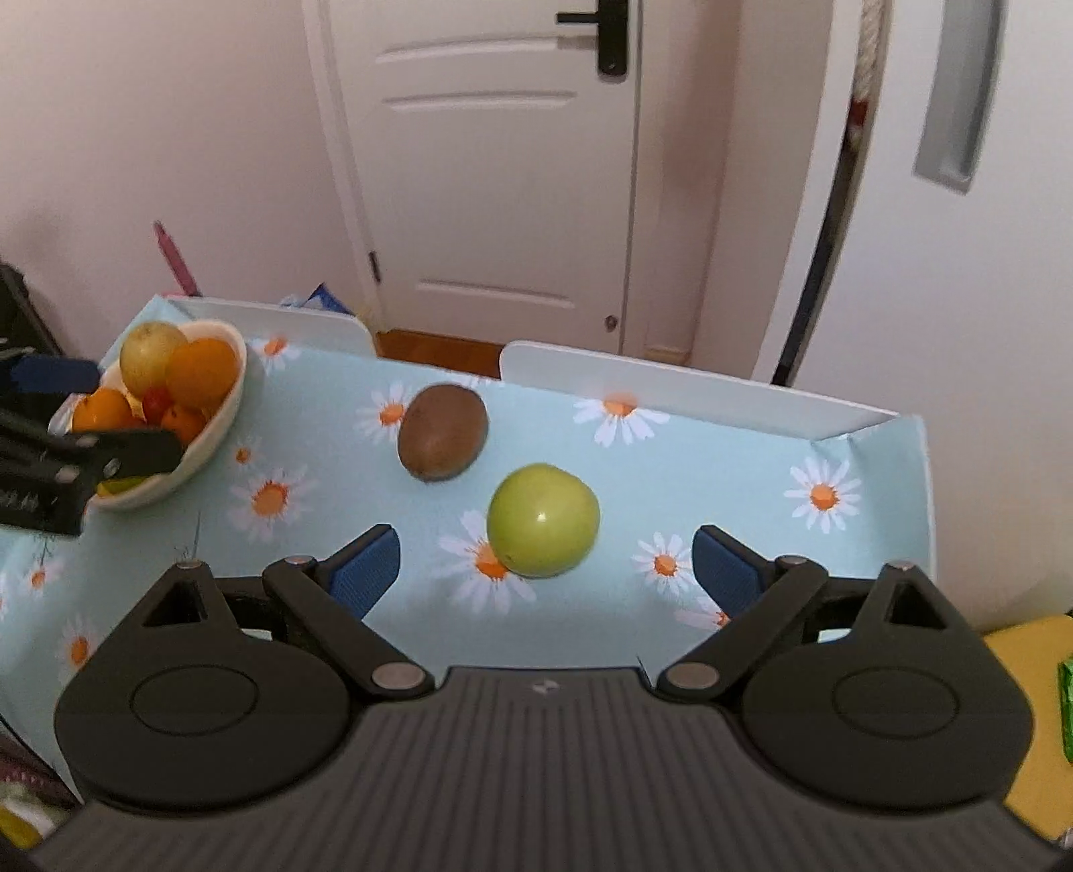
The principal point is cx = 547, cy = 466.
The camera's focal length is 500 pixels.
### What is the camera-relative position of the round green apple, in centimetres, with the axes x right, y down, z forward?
-0.1, 4.2, 23.0

